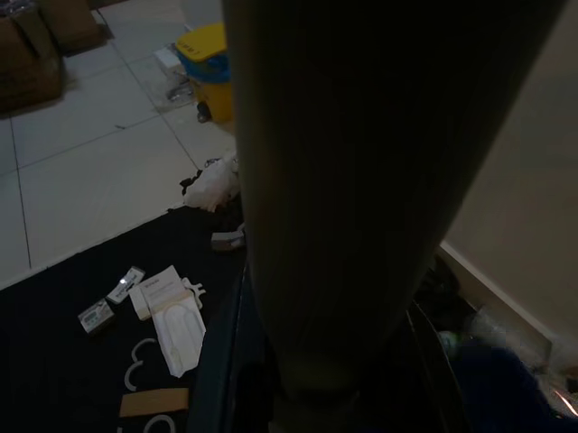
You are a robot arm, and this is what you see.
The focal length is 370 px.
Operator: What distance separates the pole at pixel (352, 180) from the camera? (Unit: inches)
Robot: roughly 1.8 inches
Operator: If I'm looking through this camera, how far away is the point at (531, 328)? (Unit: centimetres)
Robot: roughly 39.6 centimetres
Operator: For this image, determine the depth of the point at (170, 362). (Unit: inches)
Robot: roughly 16.9 inches
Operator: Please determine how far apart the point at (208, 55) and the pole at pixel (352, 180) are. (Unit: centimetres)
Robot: roughly 71.1 centimetres
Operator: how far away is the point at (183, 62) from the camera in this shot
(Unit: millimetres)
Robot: roughly 700 millimetres
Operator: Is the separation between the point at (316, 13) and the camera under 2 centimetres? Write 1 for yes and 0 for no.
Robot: 0
